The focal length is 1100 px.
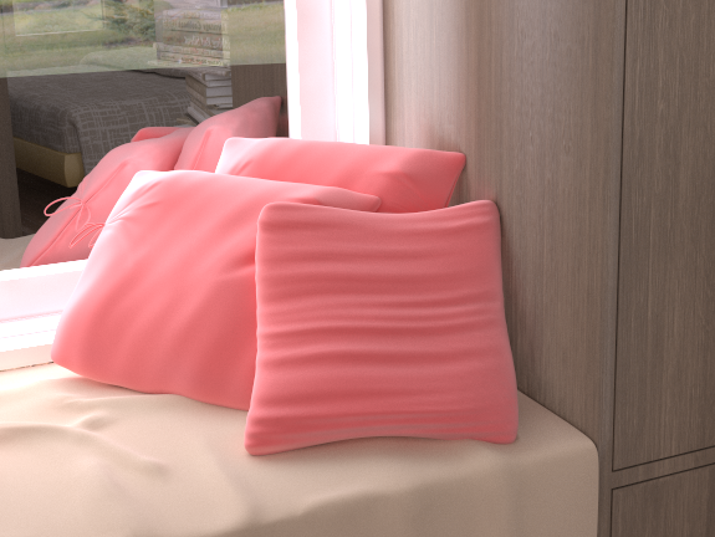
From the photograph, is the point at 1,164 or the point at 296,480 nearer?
the point at 296,480

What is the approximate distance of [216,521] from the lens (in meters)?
1.22

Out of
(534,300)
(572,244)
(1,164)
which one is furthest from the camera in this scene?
(1,164)

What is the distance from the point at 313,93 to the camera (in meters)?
1.88

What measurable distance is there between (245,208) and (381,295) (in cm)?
27

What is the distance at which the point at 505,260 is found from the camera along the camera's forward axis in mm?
1542

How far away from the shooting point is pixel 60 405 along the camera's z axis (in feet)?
4.94

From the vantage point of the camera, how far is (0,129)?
1700 millimetres

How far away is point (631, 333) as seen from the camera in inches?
54.3

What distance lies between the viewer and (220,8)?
1.79 metres

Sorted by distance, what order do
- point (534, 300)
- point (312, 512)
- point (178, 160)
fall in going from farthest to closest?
point (178, 160), point (534, 300), point (312, 512)

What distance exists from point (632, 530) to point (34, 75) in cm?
110

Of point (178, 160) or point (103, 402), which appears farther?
point (178, 160)

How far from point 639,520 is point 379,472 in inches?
15.0

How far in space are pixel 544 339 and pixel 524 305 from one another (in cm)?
6

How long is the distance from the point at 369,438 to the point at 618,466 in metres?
0.32

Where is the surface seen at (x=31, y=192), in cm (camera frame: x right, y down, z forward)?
(-52, -12, 174)

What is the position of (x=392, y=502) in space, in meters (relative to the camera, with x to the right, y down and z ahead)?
(0.04, 0.27, 1.28)

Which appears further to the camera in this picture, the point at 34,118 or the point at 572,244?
the point at 34,118

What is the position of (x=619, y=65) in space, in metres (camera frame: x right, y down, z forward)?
(0.30, -0.24, 1.27)

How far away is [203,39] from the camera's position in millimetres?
1795

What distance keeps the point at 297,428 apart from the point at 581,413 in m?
0.36

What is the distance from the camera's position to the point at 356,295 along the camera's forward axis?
144 cm
